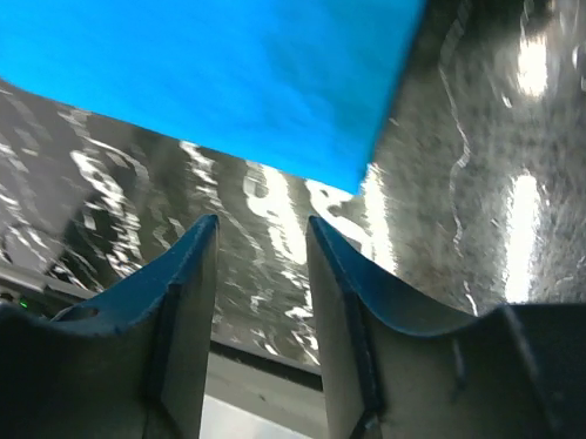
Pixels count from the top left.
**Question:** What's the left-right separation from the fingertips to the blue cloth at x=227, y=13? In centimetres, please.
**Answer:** 1.2 centimetres to the left

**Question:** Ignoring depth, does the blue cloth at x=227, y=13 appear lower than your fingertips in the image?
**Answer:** no

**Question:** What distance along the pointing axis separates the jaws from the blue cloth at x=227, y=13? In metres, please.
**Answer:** 0.061 metres

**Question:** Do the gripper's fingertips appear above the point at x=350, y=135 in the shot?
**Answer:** no

